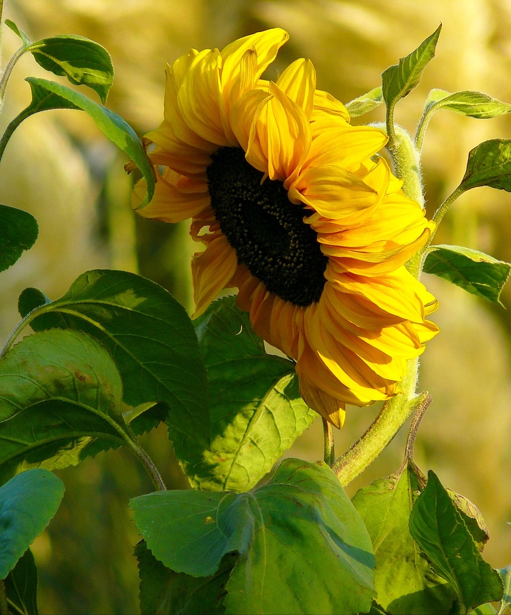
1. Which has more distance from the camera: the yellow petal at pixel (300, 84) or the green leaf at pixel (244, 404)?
the green leaf
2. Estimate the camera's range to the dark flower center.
roughly 0.500 m
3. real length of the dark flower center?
roughly 0.087 m
